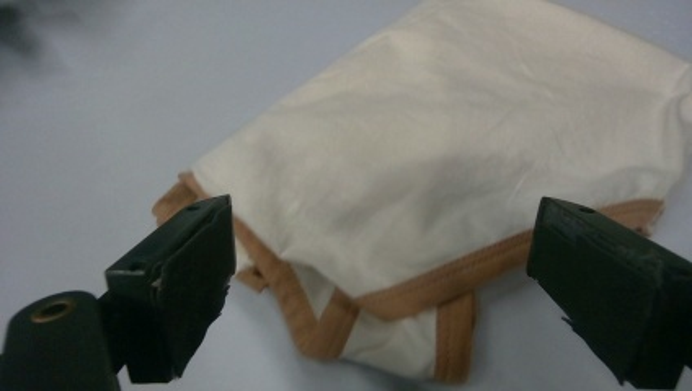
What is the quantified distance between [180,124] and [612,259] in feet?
0.700

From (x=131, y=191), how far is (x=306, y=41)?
0.144 metres

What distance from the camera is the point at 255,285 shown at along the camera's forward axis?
14.1 centimetres

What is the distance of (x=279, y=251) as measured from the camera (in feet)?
0.464

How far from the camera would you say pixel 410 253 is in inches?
5.16

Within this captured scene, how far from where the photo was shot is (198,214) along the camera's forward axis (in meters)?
0.081

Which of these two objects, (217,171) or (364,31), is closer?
(217,171)

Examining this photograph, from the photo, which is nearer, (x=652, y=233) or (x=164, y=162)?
(x=652, y=233)

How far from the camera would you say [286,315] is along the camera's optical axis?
0.142 m

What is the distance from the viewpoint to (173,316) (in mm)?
66

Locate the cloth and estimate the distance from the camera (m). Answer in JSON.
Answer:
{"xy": [456, 163], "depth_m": 0.141}

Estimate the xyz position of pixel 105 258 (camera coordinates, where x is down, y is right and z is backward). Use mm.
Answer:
(30, -114, -167)

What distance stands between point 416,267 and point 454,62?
0.136m

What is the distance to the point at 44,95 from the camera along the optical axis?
24.4cm

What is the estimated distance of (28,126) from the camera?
0.746 ft

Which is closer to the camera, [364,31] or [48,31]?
[364,31]

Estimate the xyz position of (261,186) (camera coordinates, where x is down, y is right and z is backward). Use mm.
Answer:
(-3, -35, -147)

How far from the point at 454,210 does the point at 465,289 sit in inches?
1.17
